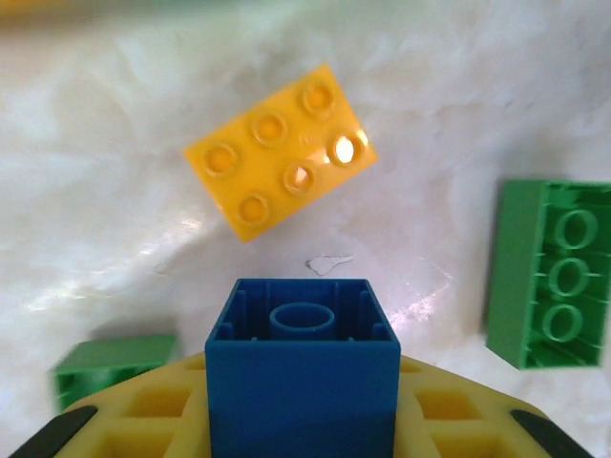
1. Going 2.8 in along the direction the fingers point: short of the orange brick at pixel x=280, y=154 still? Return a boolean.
False
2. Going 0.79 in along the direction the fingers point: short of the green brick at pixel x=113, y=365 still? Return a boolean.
False
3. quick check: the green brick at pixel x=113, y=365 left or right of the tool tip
Looks like left.
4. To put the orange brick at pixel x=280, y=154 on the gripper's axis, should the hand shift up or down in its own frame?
Move the gripper up.
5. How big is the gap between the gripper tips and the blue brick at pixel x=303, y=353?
I'd put it at 0.046 m.
